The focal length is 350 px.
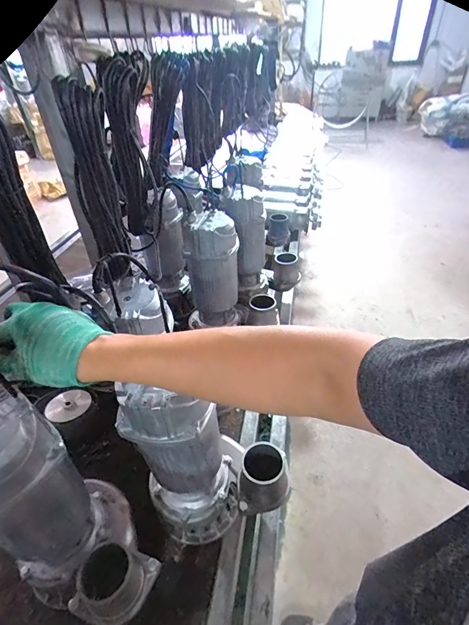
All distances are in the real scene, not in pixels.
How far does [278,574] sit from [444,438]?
133.7 cm

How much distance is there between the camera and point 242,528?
0.636 meters

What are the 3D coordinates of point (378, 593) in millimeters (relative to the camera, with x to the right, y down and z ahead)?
(125, 243, 299)

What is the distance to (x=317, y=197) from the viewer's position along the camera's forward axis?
5.920 feet

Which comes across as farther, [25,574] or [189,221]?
[189,221]

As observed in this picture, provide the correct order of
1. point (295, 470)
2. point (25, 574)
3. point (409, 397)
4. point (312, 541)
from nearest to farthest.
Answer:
point (409, 397), point (25, 574), point (312, 541), point (295, 470)

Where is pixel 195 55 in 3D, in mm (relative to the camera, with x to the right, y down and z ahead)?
(-126, -839, 1126)

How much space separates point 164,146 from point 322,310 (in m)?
1.659

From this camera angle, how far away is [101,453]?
0.784m

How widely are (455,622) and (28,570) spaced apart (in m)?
0.580

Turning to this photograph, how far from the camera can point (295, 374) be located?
1.130ft

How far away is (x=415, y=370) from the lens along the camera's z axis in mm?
262

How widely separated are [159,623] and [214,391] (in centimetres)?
46.4

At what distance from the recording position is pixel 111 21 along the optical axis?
0.737 meters

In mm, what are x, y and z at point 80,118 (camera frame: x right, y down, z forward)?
(-243, -307, 547)

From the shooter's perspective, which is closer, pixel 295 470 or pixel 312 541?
pixel 312 541

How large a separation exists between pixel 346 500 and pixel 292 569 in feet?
1.191

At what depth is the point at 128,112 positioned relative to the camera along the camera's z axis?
70.3 cm

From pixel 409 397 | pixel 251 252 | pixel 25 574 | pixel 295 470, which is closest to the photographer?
pixel 409 397

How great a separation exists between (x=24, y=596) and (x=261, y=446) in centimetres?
46.5

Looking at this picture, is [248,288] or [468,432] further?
[248,288]

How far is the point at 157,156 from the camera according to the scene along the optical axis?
3.435ft

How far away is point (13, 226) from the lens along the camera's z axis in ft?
1.429
